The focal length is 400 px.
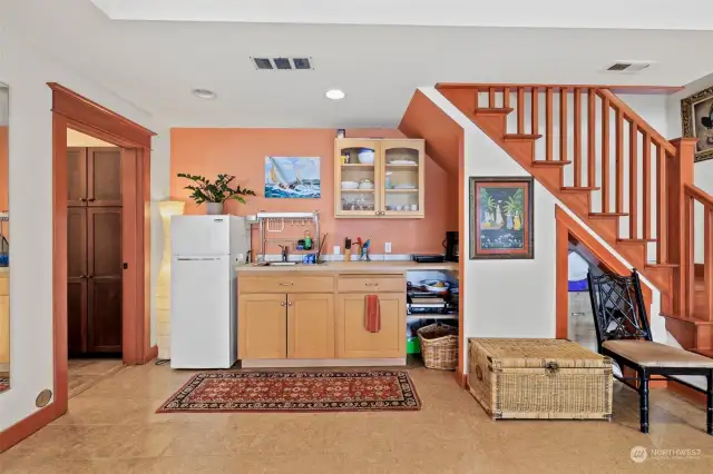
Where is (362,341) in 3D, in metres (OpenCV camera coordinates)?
(0.06, 0.94, 3.57)

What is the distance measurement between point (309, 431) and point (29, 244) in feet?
6.90

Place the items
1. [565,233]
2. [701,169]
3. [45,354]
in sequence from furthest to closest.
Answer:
[701,169], [565,233], [45,354]

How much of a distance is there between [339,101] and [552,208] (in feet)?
6.45

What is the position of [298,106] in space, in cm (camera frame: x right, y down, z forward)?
(-53, -118, 356)

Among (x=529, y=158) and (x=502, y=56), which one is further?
(x=529, y=158)

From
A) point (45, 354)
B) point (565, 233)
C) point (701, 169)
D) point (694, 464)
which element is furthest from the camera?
point (701, 169)

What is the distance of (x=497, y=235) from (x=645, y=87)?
1654mm

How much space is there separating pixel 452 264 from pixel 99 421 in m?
2.93

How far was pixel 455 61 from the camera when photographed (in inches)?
105

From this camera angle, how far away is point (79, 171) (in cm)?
388

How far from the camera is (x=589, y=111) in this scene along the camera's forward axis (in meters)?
3.14

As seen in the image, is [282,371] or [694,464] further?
[282,371]

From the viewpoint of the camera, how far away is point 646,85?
3.10m

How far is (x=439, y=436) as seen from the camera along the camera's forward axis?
243cm

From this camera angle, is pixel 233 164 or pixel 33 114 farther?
pixel 233 164

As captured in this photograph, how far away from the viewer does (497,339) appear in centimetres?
309

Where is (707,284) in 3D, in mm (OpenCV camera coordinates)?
(2543, 343, 2869)

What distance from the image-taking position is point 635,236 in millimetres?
3197

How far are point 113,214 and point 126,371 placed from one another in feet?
4.95

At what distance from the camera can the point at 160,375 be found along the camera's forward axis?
3.48 metres

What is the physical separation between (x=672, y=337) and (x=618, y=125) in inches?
66.8

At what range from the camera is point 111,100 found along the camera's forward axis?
329 cm
